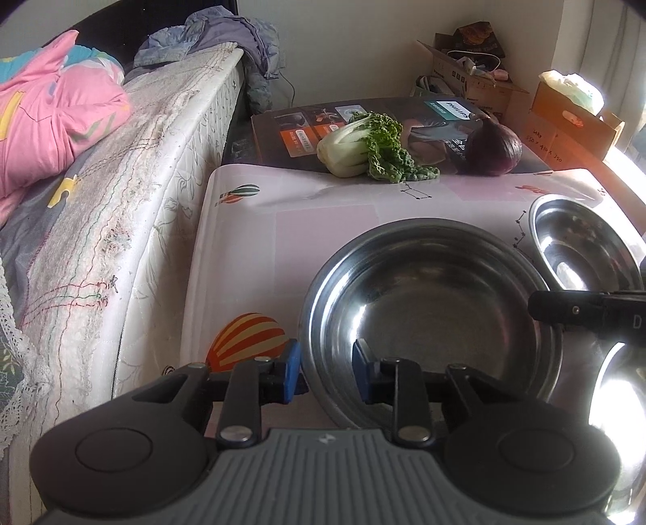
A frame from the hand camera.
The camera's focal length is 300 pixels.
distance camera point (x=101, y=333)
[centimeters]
The depth is 19.7 cm.
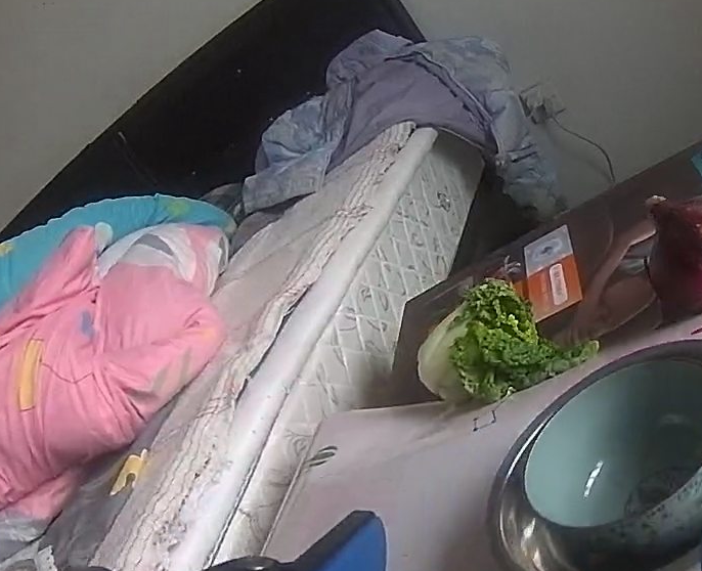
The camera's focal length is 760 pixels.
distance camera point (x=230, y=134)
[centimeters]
The depth is 206.3 cm.
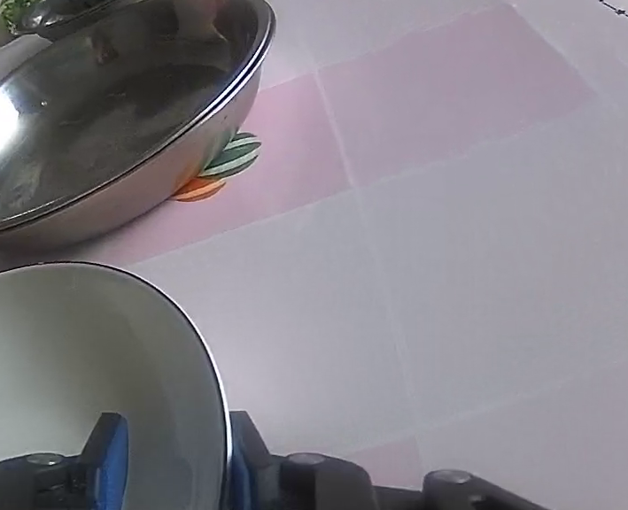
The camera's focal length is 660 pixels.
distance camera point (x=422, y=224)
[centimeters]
The depth is 21.3 cm.
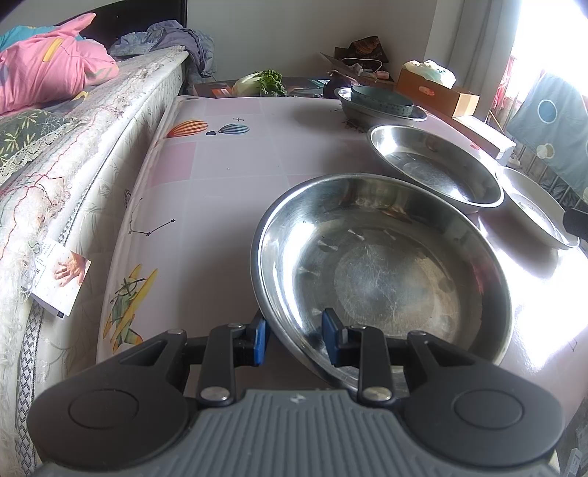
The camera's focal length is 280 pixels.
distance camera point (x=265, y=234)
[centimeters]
The depth is 17.0 cm.
